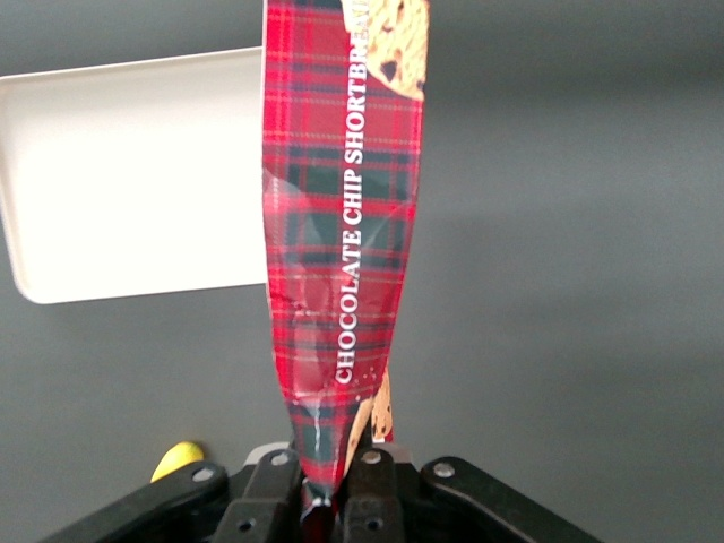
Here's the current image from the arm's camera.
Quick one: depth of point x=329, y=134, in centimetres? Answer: I'd say 9.7 centimetres.
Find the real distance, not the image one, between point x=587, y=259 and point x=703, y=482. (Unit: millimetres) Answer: Roughly 305 millimetres in a straight line.
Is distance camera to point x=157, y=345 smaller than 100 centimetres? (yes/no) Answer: Yes
